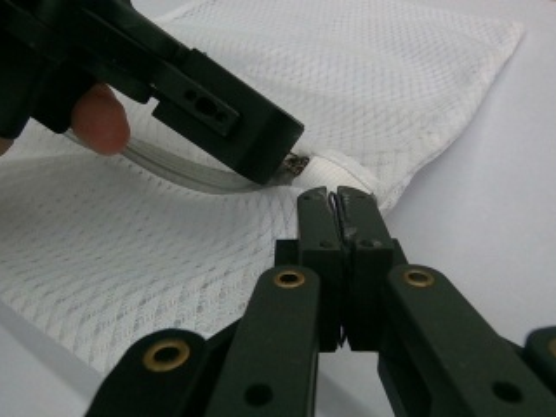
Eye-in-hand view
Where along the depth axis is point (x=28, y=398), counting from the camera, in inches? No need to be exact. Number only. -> 5
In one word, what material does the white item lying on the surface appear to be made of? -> Mesh
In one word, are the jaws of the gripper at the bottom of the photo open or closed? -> Closed
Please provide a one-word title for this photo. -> Robotics
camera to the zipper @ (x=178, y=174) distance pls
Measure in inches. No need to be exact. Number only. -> 7
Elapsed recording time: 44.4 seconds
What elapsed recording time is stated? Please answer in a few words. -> 44.4 seconds
